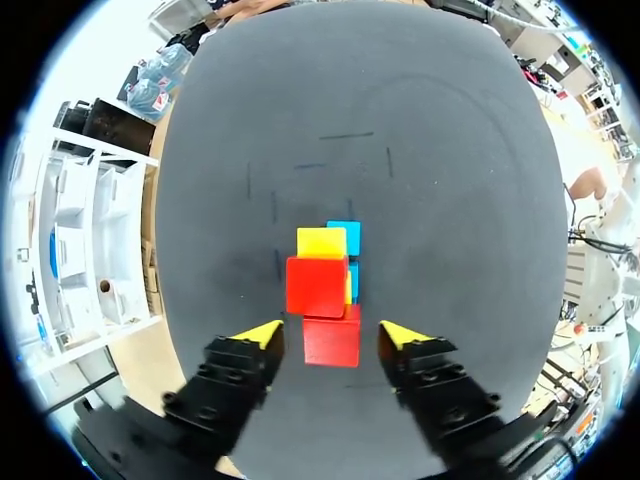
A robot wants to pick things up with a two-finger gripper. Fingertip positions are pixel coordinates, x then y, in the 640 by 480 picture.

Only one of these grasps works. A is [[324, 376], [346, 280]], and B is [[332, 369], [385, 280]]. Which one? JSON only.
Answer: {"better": "B", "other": "finger_hits_object"}

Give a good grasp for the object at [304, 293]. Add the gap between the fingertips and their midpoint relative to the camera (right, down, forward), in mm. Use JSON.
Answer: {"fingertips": [[285, 299], [376, 300]], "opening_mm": 59, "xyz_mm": [0, 36, 131]}

